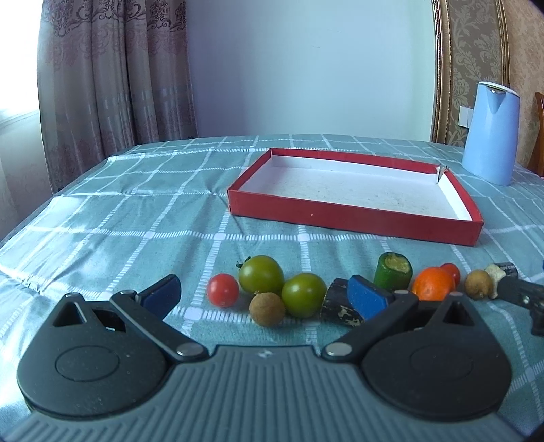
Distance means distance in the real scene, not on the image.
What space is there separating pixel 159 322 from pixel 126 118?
1.04 metres

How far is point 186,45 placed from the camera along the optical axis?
1.11 metres

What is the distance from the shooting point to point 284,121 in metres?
1.20

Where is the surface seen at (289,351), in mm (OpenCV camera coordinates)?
(7, 36, 60)

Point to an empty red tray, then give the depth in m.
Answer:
(353, 217), 0.260 m

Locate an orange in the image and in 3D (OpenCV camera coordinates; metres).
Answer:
(432, 288), at (0.120, 0.053, 0.147)

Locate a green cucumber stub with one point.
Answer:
(392,274)

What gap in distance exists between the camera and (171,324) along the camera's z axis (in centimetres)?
17.2

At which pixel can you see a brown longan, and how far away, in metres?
(267, 309), 0.165 metres

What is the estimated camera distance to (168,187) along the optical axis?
0.39 meters

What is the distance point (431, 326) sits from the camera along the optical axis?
0.06 meters

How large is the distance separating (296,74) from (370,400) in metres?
1.25

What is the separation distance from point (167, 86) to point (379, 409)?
1369 millimetres

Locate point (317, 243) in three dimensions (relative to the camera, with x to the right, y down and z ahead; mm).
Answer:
(55, 30, 261)

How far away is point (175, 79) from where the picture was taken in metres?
1.14

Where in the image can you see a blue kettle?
(491, 133)

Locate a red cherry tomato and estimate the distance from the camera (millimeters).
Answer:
[223,295], 184 millimeters

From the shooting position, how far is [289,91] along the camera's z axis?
3.669ft

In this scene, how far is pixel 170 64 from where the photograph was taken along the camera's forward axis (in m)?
1.06

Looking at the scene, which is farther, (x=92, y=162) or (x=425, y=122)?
(x=425, y=122)

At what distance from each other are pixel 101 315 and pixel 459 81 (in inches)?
49.52

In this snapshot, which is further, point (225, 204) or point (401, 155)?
point (401, 155)

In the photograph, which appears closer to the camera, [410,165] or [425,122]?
[410,165]
